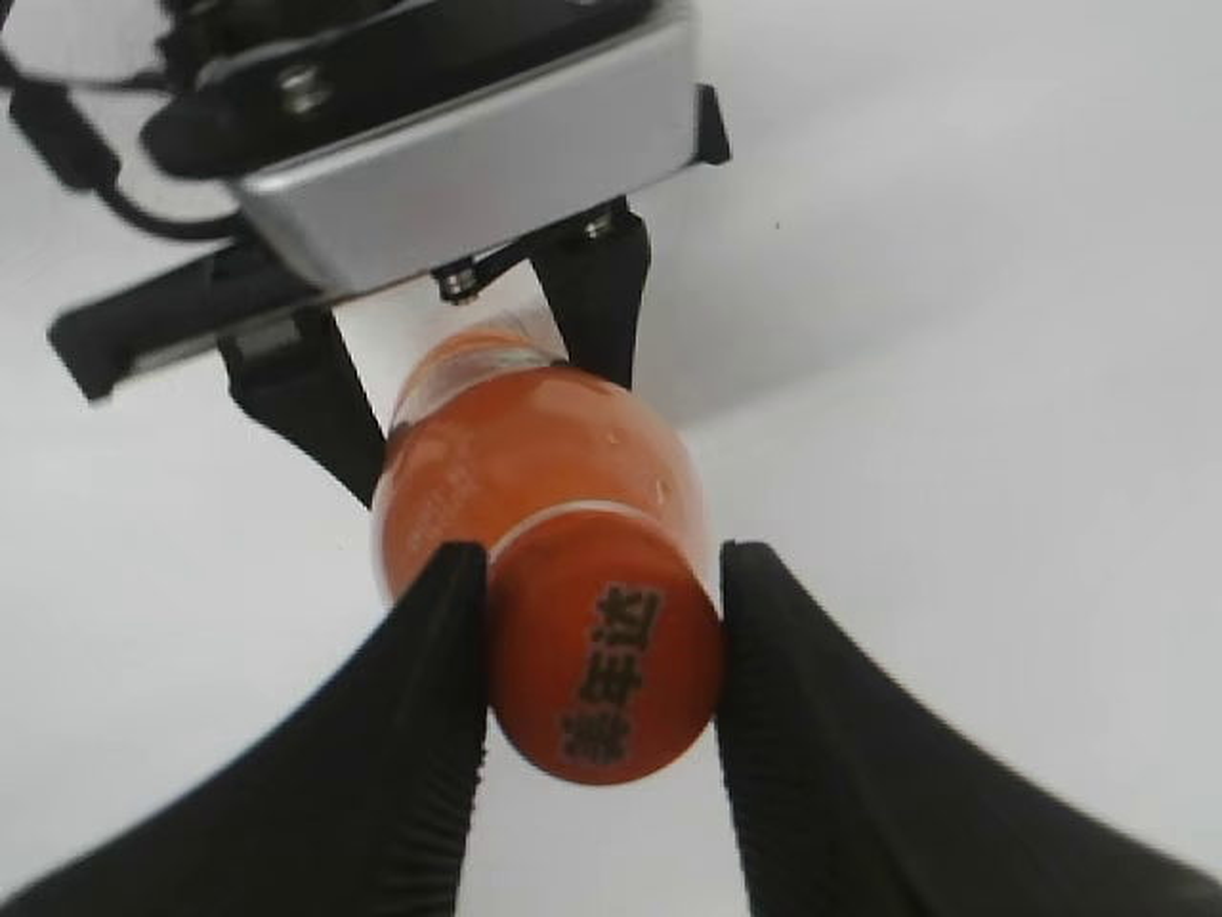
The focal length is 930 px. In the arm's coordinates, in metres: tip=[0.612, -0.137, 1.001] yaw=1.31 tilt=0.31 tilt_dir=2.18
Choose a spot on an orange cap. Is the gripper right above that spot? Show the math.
Orange cap: pixel (608, 660)
Going straight down, the gripper lands at: (606, 620)
Offset right in the image ≈ -0.002 m
Offset up in the image ≈ 0.000 m
Image right, in the arm's axes = (cos(yaw), sin(yaw)) = (cos(1.31), sin(1.31)) = (0.258, 0.966)
Image up, in the arm's axes = (-sin(yaw), cos(yaw)) = (-0.966, 0.258)
Move = offset right × image right + offset up × image up = -0.002 × (0.258, 0.966) + 0.000 × (-0.966, 0.258) = (-0.001, -0.002) m
Target = tip + move = (0.612, -0.137) + (-0.001, -0.002) = (0.611, -0.139) m
Distance to move = √((-0.001)² + (-0.002)²) = 0.002 m
Lined up (within 0.02 m)? 0.002 < 0.02, so yes
